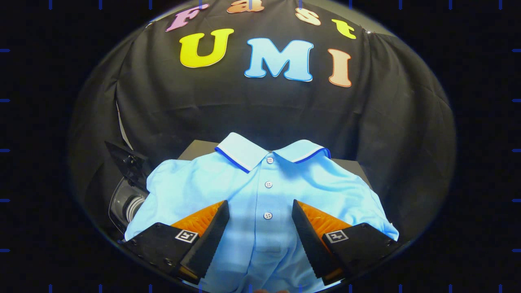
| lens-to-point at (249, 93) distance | 62.5 cm |
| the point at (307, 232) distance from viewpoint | 8.7 cm |
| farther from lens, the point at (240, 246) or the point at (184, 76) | the point at (184, 76) |
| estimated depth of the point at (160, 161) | 73.2 cm |
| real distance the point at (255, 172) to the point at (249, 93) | 57.5 cm |
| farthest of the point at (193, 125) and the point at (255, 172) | the point at (193, 125) |
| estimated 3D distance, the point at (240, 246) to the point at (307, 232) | 7.5 cm |
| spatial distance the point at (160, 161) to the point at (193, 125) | 41.0 cm |
